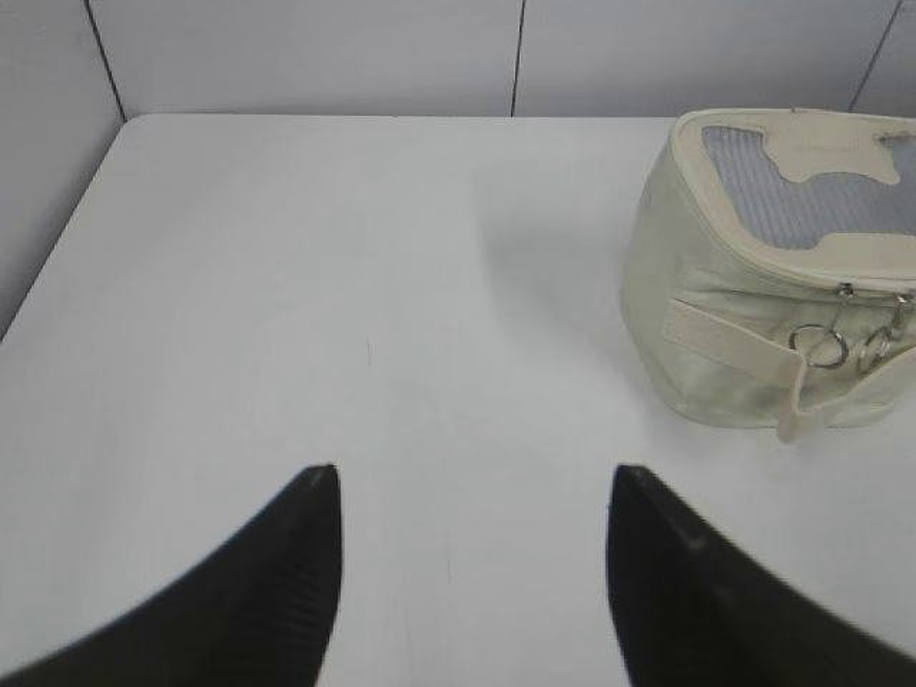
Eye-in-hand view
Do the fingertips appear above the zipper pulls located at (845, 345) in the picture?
no
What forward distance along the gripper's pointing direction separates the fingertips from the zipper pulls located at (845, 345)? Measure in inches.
9.6
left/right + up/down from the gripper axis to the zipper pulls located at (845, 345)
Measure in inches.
7.8 right, 2.7 down
